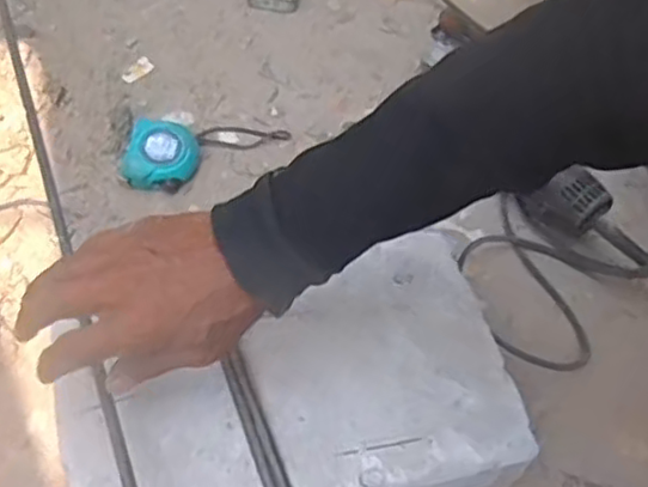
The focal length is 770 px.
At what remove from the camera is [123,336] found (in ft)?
1.356

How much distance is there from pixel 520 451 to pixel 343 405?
0.412ft

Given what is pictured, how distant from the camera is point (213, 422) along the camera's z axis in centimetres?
53.3

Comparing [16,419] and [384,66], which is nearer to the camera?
[16,419]

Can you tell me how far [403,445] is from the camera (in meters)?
0.537

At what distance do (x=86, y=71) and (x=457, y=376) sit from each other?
1.768 ft

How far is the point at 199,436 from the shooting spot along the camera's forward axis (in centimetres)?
52.8

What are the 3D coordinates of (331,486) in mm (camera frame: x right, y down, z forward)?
(5, 163, 518)

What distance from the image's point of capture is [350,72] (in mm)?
864

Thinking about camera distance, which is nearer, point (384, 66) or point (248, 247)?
point (248, 247)

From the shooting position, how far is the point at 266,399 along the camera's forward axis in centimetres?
54.3

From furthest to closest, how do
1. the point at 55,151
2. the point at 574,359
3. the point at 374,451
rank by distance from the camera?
the point at 55,151 > the point at 574,359 > the point at 374,451

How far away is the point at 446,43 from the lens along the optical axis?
80.5 cm

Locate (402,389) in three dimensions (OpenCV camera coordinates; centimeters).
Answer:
(5.6, 10.5, 55.9)

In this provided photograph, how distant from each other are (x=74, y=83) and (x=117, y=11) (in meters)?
0.117

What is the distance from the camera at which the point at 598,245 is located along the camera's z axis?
2.407 ft

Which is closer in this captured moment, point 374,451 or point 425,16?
point 374,451

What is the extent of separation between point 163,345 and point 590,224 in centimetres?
45.2

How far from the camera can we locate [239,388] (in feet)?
1.776

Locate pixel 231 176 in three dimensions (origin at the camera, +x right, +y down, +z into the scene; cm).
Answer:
(-9.3, -6.7, 77.1)

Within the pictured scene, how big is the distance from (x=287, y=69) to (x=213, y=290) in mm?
497

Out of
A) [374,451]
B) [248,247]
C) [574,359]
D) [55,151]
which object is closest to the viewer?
[248,247]

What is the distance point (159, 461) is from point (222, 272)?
172 millimetres
